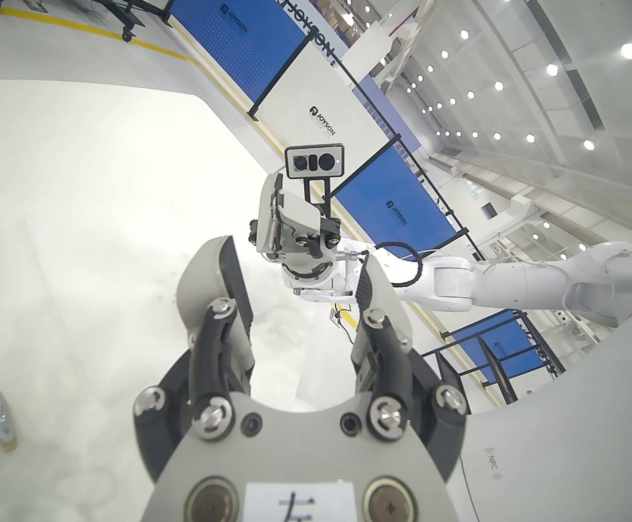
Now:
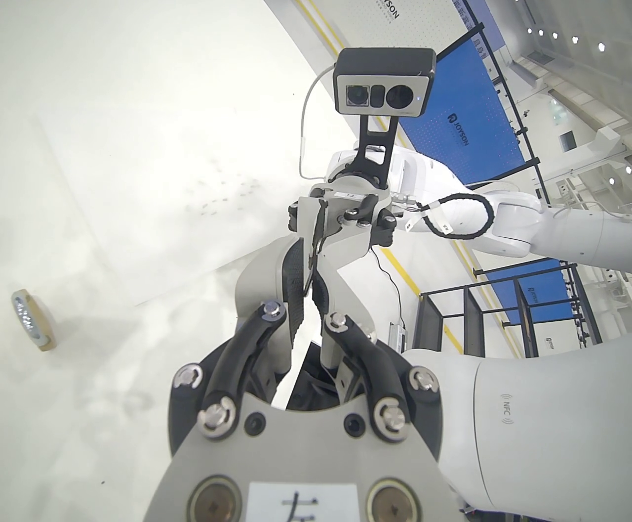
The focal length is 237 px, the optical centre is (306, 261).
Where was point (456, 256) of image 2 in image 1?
[420, 321]
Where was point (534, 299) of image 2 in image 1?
[502, 353]
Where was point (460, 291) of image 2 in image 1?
[433, 356]
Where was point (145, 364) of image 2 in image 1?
[109, 465]
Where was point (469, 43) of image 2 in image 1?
[391, 148]
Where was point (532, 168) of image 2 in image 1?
[464, 236]
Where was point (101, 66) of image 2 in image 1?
[90, 178]
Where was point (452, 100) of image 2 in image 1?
[386, 191]
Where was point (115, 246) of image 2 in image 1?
[87, 336]
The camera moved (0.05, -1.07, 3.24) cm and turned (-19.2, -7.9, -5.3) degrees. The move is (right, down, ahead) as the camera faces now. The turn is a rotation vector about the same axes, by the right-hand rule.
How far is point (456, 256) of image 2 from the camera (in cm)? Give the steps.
Same point in image 1: (420, 321)
Lens distortion: small
Corrected for the turn = (420, 321) rotated by (19.2, 7.9, 5.3) degrees = (456, 254)
Parallax in y = 254 - 256 = -2 px, too small to triangulate
Depth by eye: about 356.2 cm
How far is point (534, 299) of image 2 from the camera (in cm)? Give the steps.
Same point in image 1: (502, 353)
Lens distortion: too large to triangulate
Depth by eye: about 350.1 cm
